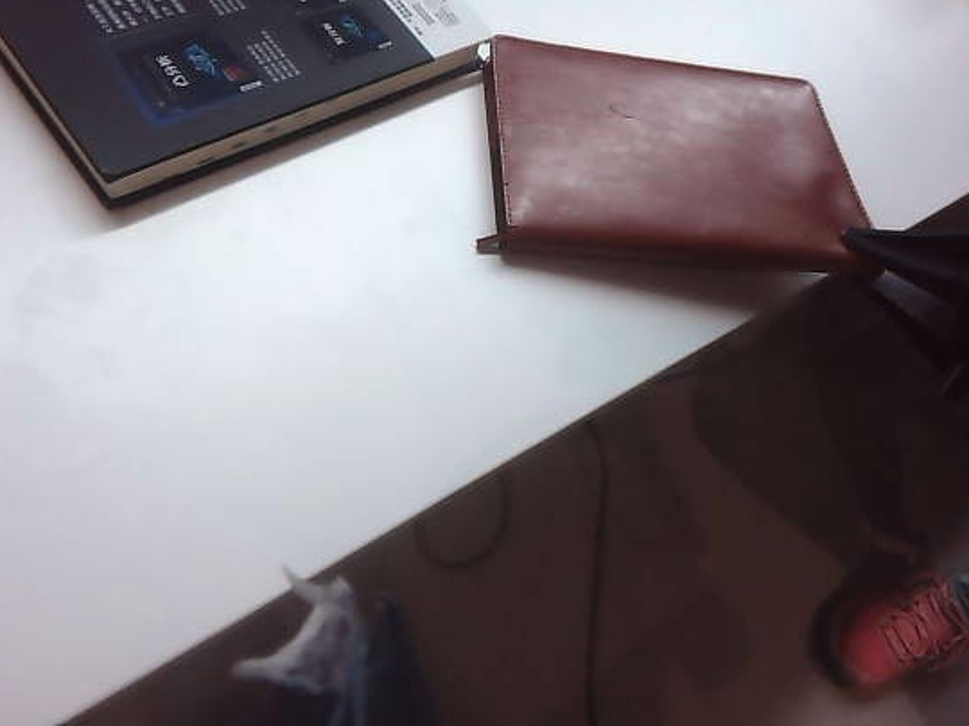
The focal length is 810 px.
Pushing the red shoe over toward the black book: left or right, camera view?
=> Left.
If one person said the black book is left of the red shoe and another said the red shoe is left of the black book, which claim would be wrong, the first claim or the second claim?
=> The second claim.
Does the red shoe miss out on being the less distant of it and the black book from the lens?
=> Yes.
Is `depth(the black book) - depth(the red shoe)` positive or negative?
=> Negative.
